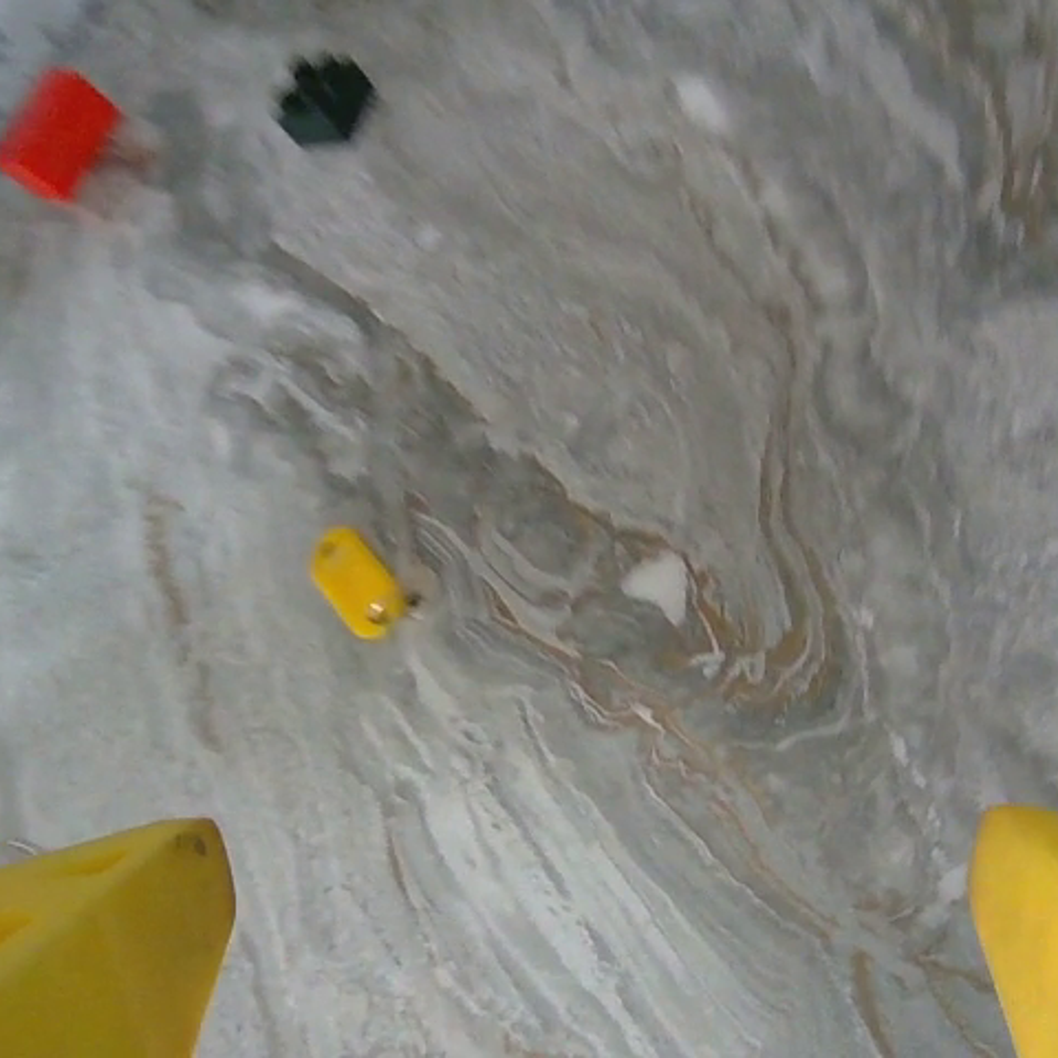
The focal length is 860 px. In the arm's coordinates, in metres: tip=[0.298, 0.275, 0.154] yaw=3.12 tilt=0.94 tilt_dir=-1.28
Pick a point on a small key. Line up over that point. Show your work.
Small key: pixel (358, 583)
Going straight down, the gripper lands at: (814, 892)
Error right in the picture ≈ -0.137 m
Error up in the picture ≈ 0.098 m
Picture right, in the arm's axes = (cos(yaw), sin(yaw)) = (cos(3.12), sin(3.12)) = (-1.000, 0.022)
Picture up, in the arm's axes = (-sin(yaw), cos(yaw)) = (-0.022, -1.000)
Move = error right × picture right + error up × picture up = -0.137 × (-1.000, 0.022) + 0.098 × (-0.022, -1.000) = (0.135, -0.101) m
Target = tip + move = (0.298, 0.275) + (0.135, -0.101) = (0.433, 0.174) m
Length of the move = √(0.135² + (-0.101)²) = 0.169 m
Lined up before the move (within 0.02 m)? 0.169 ≥ 0.02, so no
